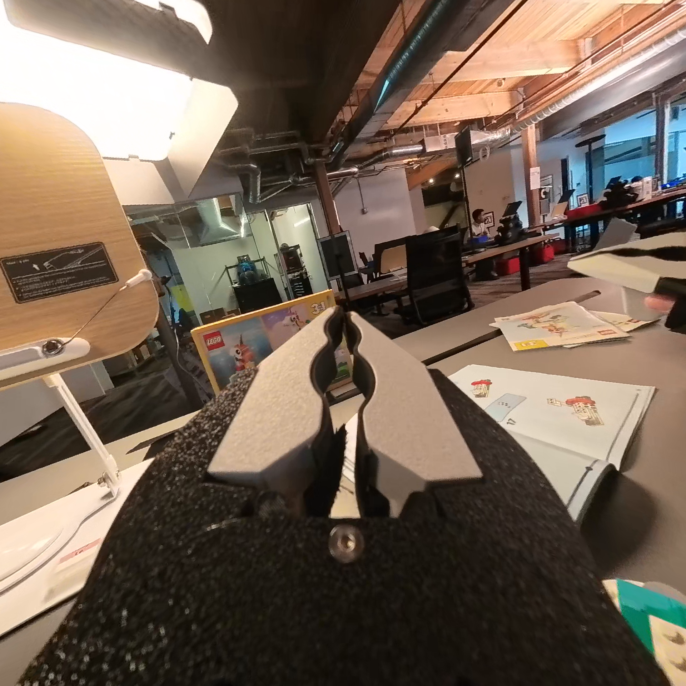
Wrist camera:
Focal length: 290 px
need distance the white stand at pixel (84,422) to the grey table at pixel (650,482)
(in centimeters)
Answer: 44.7 cm
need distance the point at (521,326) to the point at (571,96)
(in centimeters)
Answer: 706.2 cm
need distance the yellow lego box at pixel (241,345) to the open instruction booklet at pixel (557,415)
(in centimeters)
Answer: 34.2 cm
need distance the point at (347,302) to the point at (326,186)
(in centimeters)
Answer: 363.9 cm
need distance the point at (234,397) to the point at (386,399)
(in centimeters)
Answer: 4.4 cm
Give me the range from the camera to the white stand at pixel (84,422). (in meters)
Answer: 0.276 m
